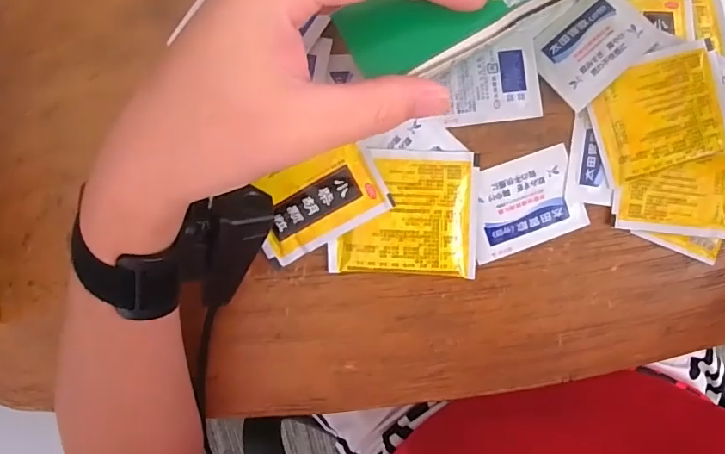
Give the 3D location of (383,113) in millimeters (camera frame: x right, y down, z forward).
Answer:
(8, -42, 195)

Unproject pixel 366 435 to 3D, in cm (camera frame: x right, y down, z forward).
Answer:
(-0.8, 21.5, 52.1)

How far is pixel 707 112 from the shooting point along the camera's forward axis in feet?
0.793

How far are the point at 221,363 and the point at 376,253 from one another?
130mm

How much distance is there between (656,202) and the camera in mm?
264

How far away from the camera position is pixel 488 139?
0.282 meters

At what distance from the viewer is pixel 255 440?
49.5cm

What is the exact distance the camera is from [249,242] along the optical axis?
0.260 metres

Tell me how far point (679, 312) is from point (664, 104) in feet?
0.434

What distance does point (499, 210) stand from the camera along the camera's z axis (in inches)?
11.11

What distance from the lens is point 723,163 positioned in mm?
251

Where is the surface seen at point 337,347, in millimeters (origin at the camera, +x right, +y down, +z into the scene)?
(-18, 71, 311)

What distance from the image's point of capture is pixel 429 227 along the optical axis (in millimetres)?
285

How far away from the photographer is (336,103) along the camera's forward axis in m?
0.190
